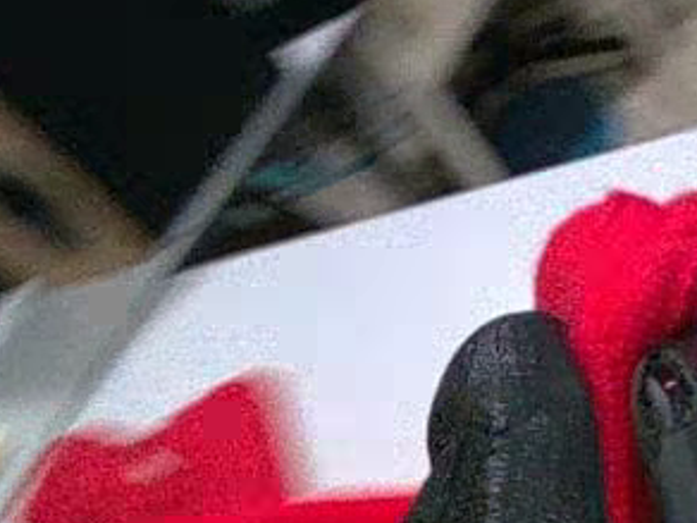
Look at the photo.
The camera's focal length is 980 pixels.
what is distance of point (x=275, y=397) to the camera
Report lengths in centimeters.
56.0 cm.
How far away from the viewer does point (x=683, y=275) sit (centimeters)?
8.0 cm.
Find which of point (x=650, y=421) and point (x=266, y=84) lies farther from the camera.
Point (x=266, y=84).
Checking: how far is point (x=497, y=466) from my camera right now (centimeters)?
6.4 cm.
